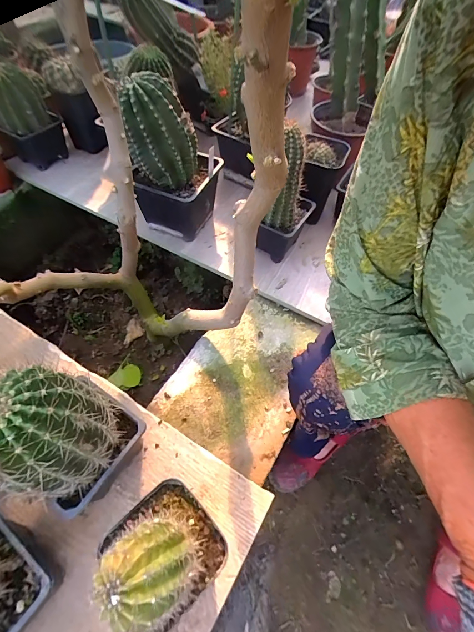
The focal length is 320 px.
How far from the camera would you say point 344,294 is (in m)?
0.279

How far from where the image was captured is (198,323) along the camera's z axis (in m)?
0.499

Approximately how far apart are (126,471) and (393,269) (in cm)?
38.6

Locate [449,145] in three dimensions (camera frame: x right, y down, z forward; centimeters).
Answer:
(11.0, -8.8, 16.3)

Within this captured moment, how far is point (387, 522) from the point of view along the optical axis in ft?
1.995

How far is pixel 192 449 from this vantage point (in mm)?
422

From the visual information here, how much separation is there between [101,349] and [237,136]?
582mm

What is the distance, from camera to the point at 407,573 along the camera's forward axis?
0.566 metres

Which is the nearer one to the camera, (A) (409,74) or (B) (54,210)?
(A) (409,74)

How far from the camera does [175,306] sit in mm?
874

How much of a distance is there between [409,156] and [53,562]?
1.674 ft

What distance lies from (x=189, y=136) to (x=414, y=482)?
76.9 centimetres

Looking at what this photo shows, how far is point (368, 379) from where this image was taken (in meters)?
0.252

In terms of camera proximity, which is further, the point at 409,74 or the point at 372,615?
the point at 372,615

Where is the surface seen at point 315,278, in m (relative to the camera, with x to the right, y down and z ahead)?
(0.147, -0.070, 0.591)

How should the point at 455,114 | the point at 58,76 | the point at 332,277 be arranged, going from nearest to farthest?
the point at 455,114
the point at 332,277
the point at 58,76

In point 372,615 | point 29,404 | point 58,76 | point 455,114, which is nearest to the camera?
point 455,114

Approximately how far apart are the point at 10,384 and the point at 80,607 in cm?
27.1

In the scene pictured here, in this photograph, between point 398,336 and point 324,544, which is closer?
point 398,336

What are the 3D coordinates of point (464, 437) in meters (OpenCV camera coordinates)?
(0.145, 0.077, 0.201)

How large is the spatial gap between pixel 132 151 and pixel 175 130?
81mm

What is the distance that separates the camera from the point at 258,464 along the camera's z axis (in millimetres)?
429

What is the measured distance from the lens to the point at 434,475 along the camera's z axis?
0.196 metres
